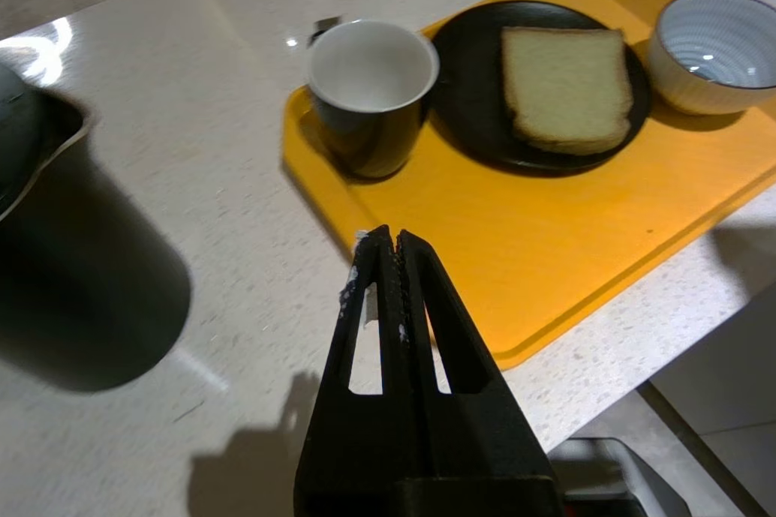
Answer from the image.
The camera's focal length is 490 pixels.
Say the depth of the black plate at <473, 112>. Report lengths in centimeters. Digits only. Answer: 43.2
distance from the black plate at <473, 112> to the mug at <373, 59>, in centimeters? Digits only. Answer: 11.2
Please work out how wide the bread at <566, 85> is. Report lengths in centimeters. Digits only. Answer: 10.8
